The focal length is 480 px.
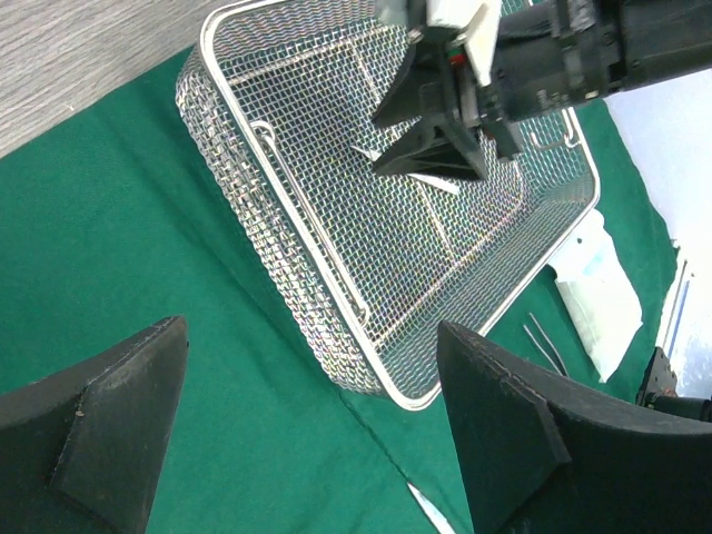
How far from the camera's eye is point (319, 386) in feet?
1.064

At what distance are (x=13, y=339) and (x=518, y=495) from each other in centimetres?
23.0

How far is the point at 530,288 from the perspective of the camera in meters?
0.506

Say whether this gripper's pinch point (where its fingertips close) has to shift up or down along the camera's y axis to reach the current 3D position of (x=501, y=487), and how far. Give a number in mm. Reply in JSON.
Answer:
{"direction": "down", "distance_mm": 26}

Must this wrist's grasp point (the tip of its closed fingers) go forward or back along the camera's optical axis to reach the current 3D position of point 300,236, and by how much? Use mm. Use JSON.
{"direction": "forward", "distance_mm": 100}

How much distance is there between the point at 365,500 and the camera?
0.336m

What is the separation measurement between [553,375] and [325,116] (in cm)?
29.8

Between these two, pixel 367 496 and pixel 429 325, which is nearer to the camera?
pixel 367 496

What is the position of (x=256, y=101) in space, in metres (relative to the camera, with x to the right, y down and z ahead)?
(-0.067, -0.111, 0.318)

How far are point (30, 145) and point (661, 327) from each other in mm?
775

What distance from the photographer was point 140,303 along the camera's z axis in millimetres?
255

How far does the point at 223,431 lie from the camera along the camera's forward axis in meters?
0.276

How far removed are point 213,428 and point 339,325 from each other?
96 millimetres

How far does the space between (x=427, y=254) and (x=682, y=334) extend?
0.563 meters

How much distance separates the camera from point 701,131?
2.214 ft

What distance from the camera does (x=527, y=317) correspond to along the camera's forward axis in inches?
19.44

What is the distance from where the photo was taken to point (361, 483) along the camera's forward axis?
1.100 feet

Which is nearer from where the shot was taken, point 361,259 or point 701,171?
point 361,259

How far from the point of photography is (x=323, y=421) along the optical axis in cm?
32.2

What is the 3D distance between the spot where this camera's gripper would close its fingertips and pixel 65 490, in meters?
0.083

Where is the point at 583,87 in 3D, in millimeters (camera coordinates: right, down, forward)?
(113, -90, 248)

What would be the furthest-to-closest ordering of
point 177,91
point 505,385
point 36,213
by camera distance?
point 177,91
point 36,213
point 505,385

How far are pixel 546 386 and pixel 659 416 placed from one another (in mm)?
18

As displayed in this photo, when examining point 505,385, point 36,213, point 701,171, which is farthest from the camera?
point 701,171

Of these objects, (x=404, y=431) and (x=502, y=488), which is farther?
(x=404, y=431)

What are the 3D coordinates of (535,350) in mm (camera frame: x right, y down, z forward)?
(179, 84, 495)

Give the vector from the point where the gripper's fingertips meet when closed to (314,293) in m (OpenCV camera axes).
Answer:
(-0.010, -0.004, 0.125)
